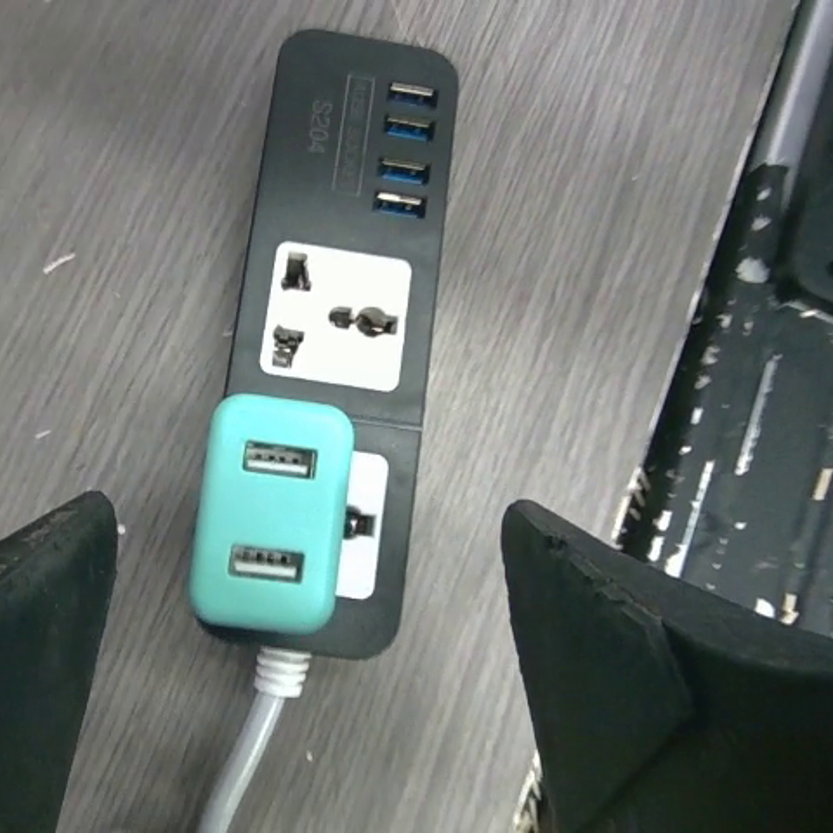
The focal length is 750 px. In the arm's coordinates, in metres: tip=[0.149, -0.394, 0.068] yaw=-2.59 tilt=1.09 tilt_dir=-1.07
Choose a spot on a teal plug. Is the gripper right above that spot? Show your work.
Teal plug: pixel (280, 441)
Where the gripper would land: (306, 511)
Offset right in the picture ≈ -0.007 m
Offset up in the picture ≈ 0.010 m
Picture right, in the arm's axes = (cos(yaw), sin(yaw)) = (cos(-2.59), sin(-2.59)) = (-0.852, -0.524)
Picture up, in the arm's axes = (-sin(yaw), cos(yaw)) = (0.524, -0.852)
Move = offset right × picture right + offset up × picture up = -0.007 × (-0.852, -0.524) + 0.010 × (0.524, -0.852) = (0.011, -0.005) m
Target = tip + move = (0.149, -0.394) + (0.011, -0.005) = (0.160, -0.399) m
Length of the move = √(0.011² + (-0.005)²) = 0.012 m
Lined up (within 0.02 m)? 0.012 < 0.02, so yes
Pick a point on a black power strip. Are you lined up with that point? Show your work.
Black power strip: pixel (337, 308)
Where the gripper would land: (306, 511)
Offset right in the picture ≈ 0.008 m
Offset up in the picture ≈ 0.051 m
Picture right, in the arm's axes = (cos(yaw), sin(yaw)) = (cos(-2.59), sin(-2.59)) = (-0.852, -0.524)
Picture up, in the arm's axes = (-sin(yaw), cos(yaw)) = (0.524, -0.852)
Move = offset right × picture right + offset up × picture up = 0.008 × (-0.852, -0.524) + 0.051 × (0.524, -0.852) = (0.020, -0.048) m
Target = tip + move = (0.149, -0.394) + (0.020, -0.048) = (0.169, -0.442) m
Length of the move = √(0.020² + (-0.048)²) = 0.052 m
Lined up (within 0.02 m)? 0.052 ≥ 0.02, so no
